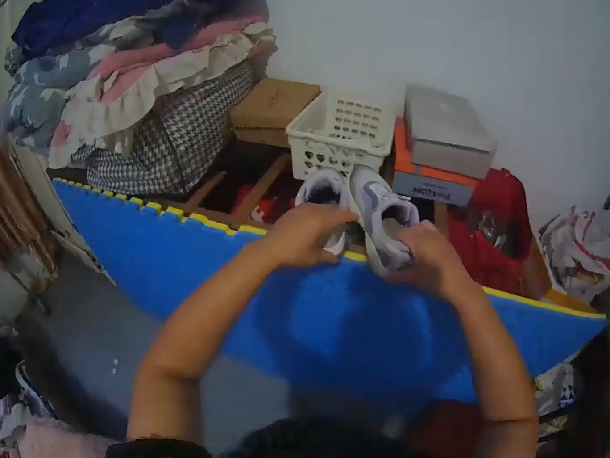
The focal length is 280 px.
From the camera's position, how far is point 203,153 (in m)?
0.697

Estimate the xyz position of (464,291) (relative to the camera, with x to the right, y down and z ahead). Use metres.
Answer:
(0.187, 0.071, 0.277)

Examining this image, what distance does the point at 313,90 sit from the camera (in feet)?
2.783

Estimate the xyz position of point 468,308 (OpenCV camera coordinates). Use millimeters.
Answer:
(190, 90, 269)

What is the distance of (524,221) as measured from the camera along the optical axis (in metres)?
0.730

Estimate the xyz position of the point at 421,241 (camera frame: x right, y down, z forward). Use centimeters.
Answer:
(14.5, 1.5, 32.1)

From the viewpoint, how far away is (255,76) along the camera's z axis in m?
0.884

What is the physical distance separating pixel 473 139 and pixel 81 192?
121.4 cm

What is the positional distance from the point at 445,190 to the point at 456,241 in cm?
25.1

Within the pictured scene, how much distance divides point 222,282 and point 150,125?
1.615ft

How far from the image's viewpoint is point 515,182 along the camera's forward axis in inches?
29.30

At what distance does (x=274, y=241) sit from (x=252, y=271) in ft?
0.141

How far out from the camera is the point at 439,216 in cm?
69.4

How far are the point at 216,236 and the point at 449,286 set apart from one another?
45.5 cm

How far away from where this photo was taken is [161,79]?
526 mm

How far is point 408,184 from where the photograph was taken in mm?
709

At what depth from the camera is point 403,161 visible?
2.239ft
